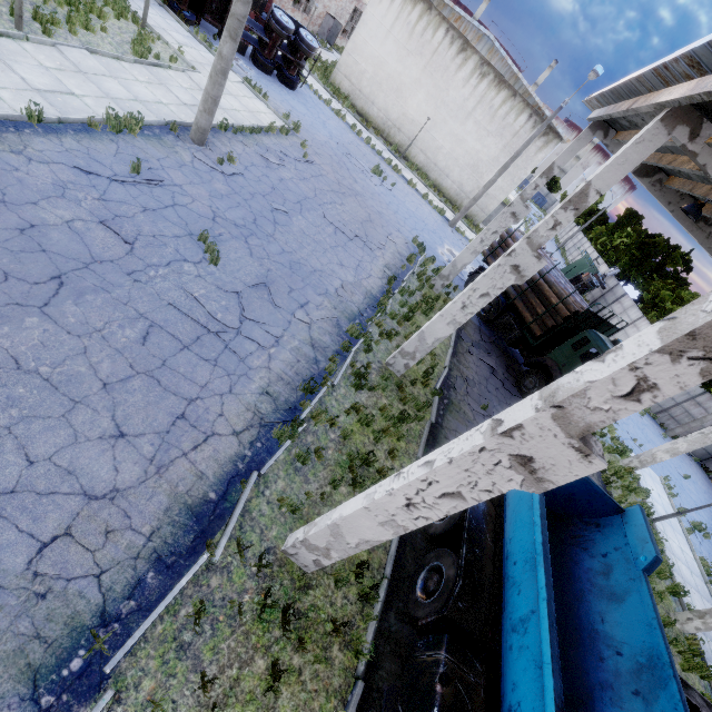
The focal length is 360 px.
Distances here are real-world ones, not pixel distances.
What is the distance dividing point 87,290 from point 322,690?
752cm

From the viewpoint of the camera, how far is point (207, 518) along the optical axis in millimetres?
5473

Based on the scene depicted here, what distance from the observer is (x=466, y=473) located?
3570 millimetres

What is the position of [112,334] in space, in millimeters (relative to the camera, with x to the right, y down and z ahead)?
(-4289, -383, 6281)

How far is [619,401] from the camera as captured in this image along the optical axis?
2680 mm

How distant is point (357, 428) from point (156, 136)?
1035 centimetres

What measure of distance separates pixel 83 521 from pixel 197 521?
54.6 inches

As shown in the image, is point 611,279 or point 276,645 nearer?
point 276,645

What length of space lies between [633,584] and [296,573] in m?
5.88

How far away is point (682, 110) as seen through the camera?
19.5ft

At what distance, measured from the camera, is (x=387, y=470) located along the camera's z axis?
7.75 m

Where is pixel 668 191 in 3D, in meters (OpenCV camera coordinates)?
(10.33, -5.43, 11.79)

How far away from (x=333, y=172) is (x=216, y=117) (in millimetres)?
5732

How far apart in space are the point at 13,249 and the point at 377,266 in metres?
10.7

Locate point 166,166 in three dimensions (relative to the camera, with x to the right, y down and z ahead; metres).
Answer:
(-5.31, -5.31, 9.96)

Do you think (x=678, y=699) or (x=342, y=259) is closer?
(x=678, y=699)

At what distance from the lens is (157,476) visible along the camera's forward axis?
5.32 metres

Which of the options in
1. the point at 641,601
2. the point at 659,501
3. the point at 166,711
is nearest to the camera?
the point at 166,711

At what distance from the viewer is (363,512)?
450 cm

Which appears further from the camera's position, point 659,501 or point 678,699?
point 659,501

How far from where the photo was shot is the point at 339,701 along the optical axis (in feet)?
16.8

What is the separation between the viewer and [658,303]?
3503 cm

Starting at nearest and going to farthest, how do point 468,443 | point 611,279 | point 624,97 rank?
1. point 468,443
2. point 624,97
3. point 611,279
